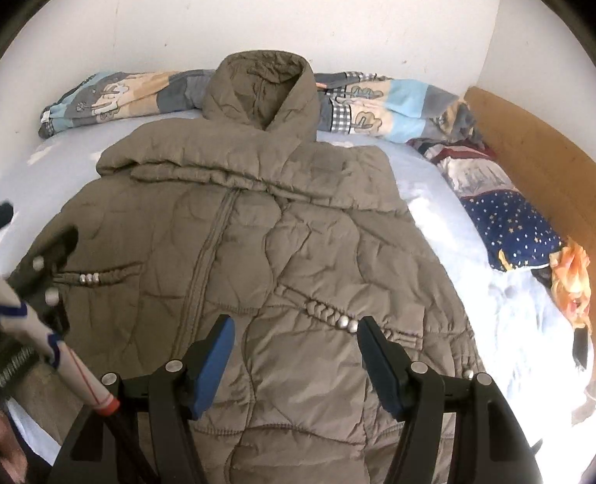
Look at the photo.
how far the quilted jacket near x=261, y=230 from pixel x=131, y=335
160mm.

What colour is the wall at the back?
White

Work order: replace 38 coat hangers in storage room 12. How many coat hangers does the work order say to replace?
38 coat hangers

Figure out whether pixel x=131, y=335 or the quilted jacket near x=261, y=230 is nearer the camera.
Pixel x=131, y=335.

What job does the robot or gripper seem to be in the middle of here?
Handling or folding clothing

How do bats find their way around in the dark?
Many bats use echolocation, making calls and listening for the echoes.

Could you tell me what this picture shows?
A puffy brown hooded coat is spread out on a bed, with dark gripper fingers in the foreground and patterned fabrics around the edges.

